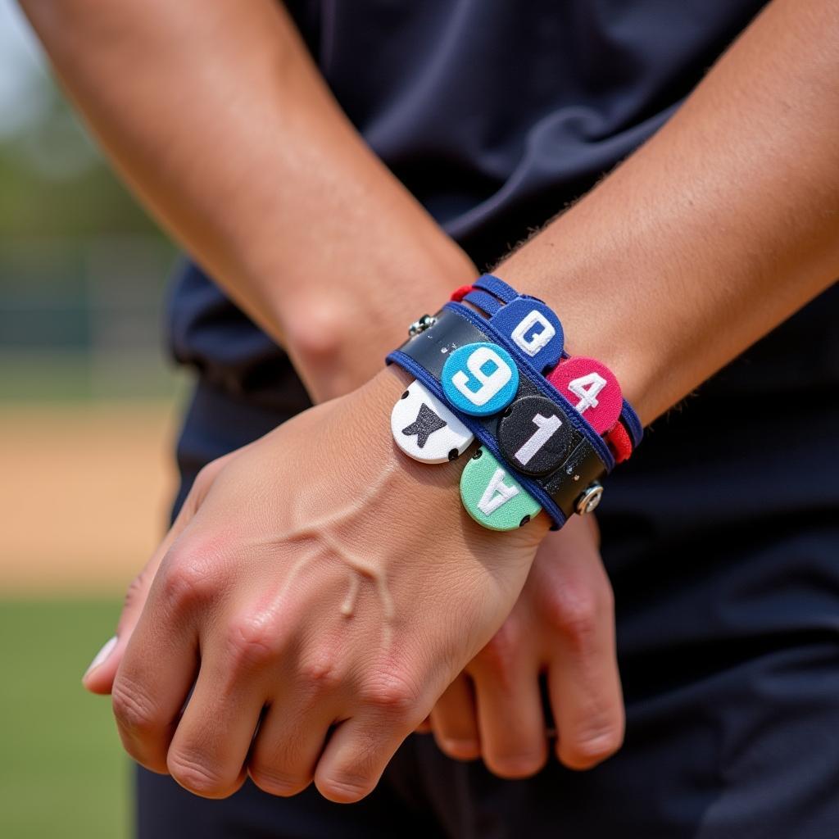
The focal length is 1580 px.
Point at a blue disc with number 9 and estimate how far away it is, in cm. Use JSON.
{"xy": [480, 378], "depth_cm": 41.4}
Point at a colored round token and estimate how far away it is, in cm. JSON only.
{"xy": [427, 427], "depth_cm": 40.9}
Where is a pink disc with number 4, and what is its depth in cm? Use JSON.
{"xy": [590, 390], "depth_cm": 41.7}
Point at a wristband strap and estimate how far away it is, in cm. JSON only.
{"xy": [510, 408], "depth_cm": 41.5}
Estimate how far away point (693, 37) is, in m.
0.491
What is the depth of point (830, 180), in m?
0.421
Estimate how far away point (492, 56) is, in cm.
51.4
